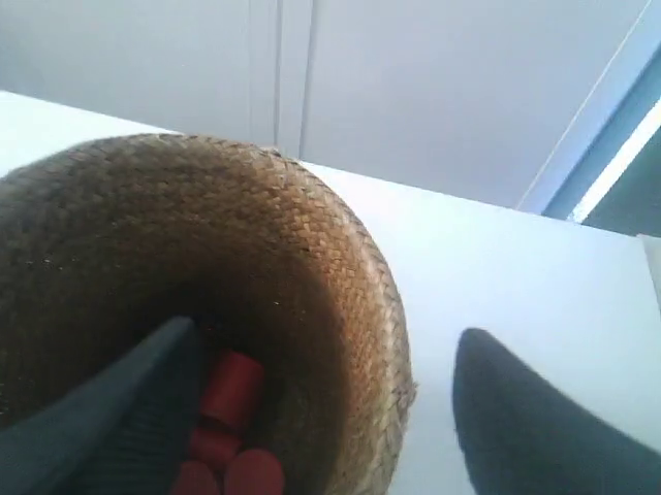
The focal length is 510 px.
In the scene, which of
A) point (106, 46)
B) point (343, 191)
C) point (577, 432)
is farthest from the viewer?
point (106, 46)

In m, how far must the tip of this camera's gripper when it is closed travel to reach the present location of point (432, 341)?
0.026

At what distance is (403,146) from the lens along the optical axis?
1.027m

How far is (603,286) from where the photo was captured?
58.1cm

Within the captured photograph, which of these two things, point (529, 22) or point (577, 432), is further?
point (529, 22)

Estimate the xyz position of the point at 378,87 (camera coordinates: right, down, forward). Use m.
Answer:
(0.089, -0.252, 0.922)

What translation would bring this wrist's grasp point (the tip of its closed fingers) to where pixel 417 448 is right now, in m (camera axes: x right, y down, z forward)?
(0.078, 0.163, 0.331)

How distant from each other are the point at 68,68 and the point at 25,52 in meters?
0.073

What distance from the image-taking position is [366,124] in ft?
3.249

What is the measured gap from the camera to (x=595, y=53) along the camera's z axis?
83.7 cm

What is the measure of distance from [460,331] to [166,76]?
2.221 ft

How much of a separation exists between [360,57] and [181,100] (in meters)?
0.336

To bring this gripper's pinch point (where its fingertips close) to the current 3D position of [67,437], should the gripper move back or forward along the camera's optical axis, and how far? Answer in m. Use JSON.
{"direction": "back", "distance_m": 0.052}

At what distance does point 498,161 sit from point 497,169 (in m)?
0.024

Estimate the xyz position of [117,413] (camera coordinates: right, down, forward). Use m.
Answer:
(-0.031, 0.028, 0.076)

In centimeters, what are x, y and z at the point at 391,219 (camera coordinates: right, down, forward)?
(7.5, -0.9, 61.1)

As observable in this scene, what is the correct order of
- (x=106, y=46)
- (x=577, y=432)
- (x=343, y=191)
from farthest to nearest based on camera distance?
(x=106, y=46), (x=343, y=191), (x=577, y=432)

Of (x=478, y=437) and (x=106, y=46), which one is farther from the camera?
(x=106, y=46)

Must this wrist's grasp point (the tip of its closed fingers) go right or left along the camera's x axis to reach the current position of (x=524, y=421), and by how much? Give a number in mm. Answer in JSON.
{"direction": "right", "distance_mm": 31}

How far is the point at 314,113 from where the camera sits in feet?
3.212

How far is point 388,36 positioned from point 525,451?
84.8 centimetres

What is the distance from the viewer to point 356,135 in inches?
39.93

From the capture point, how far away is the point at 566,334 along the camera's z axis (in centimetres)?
53.7

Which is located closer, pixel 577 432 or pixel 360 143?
pixel 577 432

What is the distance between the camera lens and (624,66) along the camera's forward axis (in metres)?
0.847

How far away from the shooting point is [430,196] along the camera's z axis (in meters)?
0.640

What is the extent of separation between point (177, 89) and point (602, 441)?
37.19 inches
